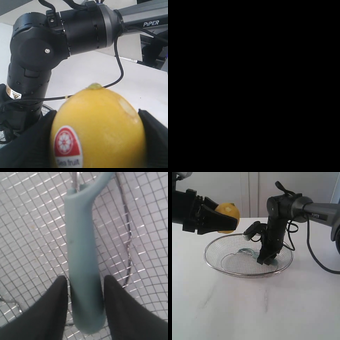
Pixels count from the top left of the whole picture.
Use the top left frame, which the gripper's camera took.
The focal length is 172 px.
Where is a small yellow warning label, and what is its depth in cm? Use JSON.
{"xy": [12, 92], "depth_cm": 26.1}
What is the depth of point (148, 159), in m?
0.095
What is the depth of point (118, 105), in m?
0.093
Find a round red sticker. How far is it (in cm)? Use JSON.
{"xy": [67, 143], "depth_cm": 8.3}
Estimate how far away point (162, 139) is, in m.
0.080
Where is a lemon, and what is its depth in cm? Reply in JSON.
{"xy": [100, 119], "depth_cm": 8.5}
